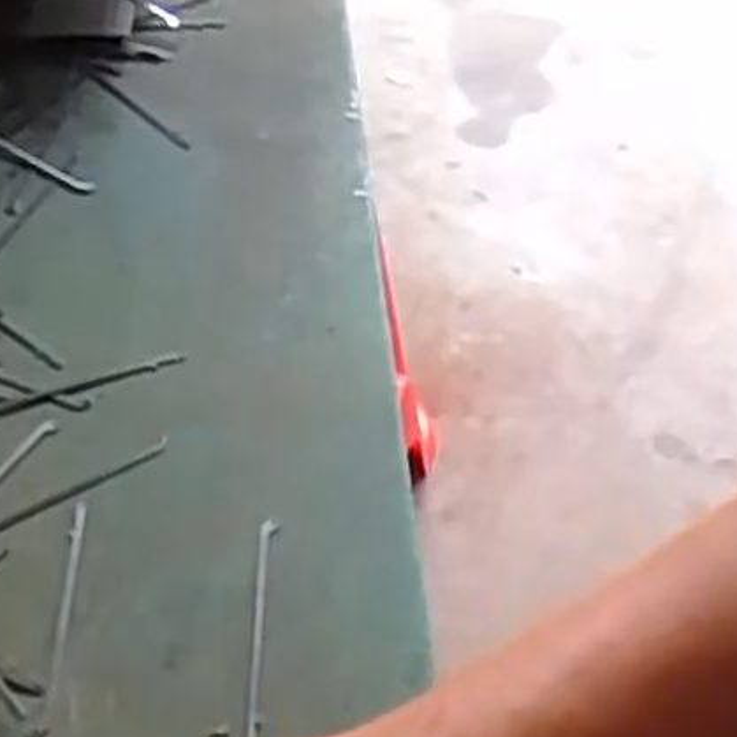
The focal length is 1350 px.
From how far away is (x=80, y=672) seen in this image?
54.5cm

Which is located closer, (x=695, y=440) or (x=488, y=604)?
(x=488, y=604)

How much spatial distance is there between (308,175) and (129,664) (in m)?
0.325

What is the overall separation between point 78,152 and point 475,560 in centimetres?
64.4

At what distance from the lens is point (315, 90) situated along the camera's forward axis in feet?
2.682

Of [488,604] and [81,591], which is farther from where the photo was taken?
[488,604]

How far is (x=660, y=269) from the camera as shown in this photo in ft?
5.227

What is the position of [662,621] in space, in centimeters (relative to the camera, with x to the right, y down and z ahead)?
(7.6, 6.6, 34.9)

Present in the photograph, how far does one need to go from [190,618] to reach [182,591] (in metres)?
0.015

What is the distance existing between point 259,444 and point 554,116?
133.7 cm

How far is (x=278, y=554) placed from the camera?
1.894ft

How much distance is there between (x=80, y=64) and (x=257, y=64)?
0.109m

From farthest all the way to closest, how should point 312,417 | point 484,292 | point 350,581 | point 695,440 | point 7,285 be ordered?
point 484,292 > point 695,440 > point 7,285 > point 312,417 > point 350,581

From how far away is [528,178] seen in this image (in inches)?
68.32

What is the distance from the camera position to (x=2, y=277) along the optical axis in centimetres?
71.7

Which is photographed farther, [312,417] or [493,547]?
[493,547]

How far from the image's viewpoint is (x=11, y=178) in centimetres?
77.7

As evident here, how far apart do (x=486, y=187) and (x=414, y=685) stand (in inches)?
49.74

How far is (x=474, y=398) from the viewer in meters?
1.488

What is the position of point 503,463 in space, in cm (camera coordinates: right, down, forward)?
(14.2, 9.8, 140.2)

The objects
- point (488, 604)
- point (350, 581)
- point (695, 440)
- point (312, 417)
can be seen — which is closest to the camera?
point (350, 581)

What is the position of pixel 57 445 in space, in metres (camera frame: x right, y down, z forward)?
(-0.140, 0.034, 0.631)

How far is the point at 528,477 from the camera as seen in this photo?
54.60 inches
